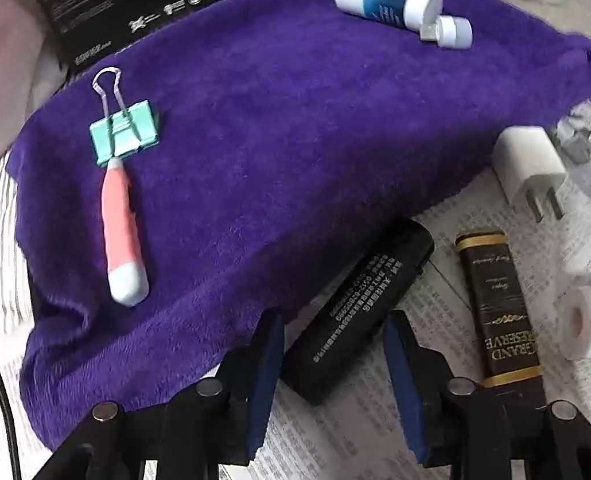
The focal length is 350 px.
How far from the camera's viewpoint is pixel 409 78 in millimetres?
188

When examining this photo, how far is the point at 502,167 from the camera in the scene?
14.0 cm

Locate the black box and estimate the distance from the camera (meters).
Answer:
[361, 309], 0.121 meters

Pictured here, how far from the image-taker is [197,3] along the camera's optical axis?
0.946ft

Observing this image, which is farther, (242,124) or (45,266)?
(242,124)

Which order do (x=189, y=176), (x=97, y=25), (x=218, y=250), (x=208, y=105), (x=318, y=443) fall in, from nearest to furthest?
(x=318, y=443), (x=218, y=250), (x=189, y=176), (x=208, y=105), (x=97, y=25)

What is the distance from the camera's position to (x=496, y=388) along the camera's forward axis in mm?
98

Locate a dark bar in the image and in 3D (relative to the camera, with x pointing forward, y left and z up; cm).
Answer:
[501,309], at (11.1, -7.5, -2.6)

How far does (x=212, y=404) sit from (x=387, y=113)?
0.160 metres

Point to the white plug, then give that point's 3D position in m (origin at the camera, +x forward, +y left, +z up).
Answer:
[530,168], at (0.124, -0.099, 0.030)

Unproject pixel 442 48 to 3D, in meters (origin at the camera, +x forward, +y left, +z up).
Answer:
(0.201, -0.098, 0.132)

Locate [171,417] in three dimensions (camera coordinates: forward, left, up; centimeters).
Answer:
(6.9, 2.9, -4.0)

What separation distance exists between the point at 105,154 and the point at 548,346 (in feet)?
0.807

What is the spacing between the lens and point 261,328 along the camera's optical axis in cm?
10.8

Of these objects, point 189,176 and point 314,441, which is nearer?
point 314,441

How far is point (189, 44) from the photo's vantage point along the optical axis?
0.220m

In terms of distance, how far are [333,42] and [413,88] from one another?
2.91 inches

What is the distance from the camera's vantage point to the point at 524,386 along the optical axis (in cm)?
9.6

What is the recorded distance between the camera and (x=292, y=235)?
0.110m

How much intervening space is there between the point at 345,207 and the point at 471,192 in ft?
0.249

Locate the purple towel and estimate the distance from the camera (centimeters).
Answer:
(280, 154), 17.0 centimeters
